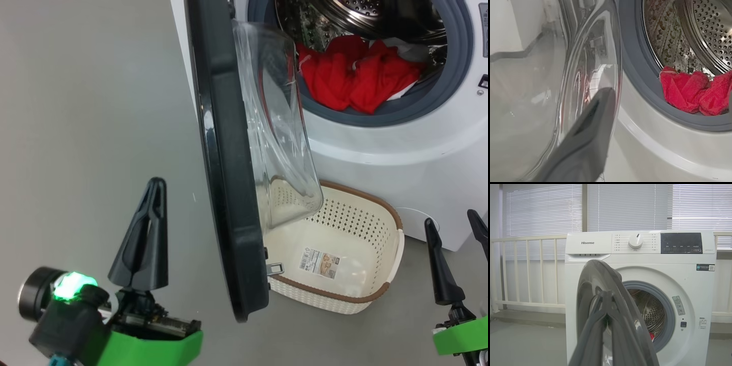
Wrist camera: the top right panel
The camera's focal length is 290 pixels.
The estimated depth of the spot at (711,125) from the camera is 17 in.
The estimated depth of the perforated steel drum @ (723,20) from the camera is 29 in.
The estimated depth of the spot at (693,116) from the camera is 18 in.
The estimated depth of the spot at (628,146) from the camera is 23 in.
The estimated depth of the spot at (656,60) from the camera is 23 in.
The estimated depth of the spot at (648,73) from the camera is 21 in.
